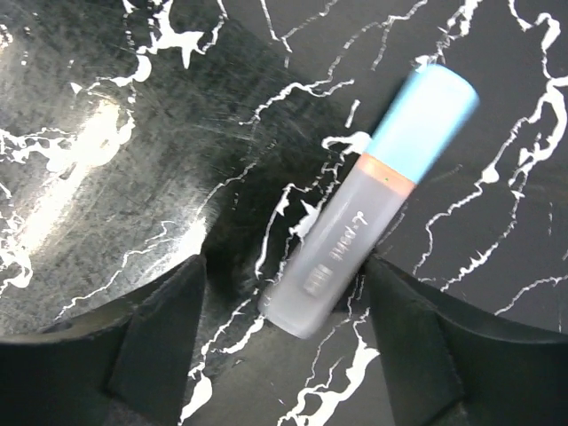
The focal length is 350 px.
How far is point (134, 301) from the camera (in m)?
0.094
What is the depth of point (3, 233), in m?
0.152
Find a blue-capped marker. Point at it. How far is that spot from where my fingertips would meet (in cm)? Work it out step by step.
Where the fingertips would meet: pixel (283, 262), depth: about 14.9 cm
Blue-capped marker: pixel (437, 101), depth: about 12.4 cm
Ahead = object depth - fingertip depth = 12.4 - 14.9 = -2.5 cm
Right of the fingertips: about 5.6 cm
Down from the fingertips: about -6.1 cm
Straight-line distance = sqrt(ahead^2 + right^2 + down^2) = sqrt((-2.5)^2 + 5.6^2 + (-6.1)^2) = 8.6 cm
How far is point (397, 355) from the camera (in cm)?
10.7
